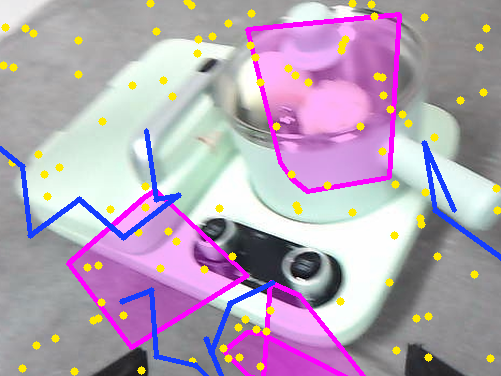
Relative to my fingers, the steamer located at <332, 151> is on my right.
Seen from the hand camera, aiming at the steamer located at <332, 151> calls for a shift up.
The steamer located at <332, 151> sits 12.9 in from the camera.
